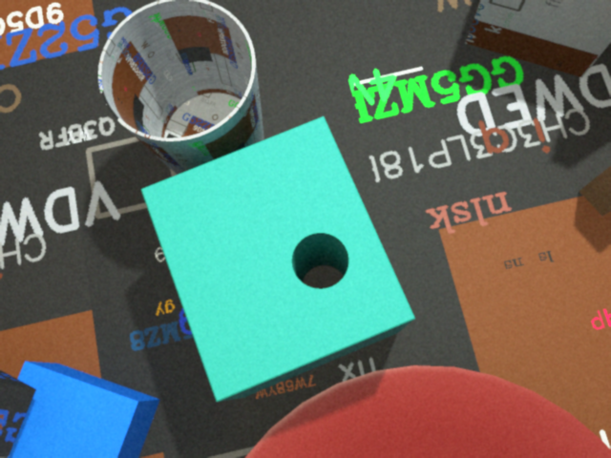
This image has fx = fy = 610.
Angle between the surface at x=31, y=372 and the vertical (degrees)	90
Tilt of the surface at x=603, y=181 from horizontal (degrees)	90
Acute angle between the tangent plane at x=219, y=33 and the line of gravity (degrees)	4
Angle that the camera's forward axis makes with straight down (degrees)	14
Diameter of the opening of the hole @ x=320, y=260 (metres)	0.022
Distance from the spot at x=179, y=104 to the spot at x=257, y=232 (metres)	0.116
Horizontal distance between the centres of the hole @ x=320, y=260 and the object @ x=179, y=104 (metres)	0.098
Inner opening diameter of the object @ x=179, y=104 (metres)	0.062
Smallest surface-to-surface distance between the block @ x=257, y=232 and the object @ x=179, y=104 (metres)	0.007
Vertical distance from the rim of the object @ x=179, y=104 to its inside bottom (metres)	0.075
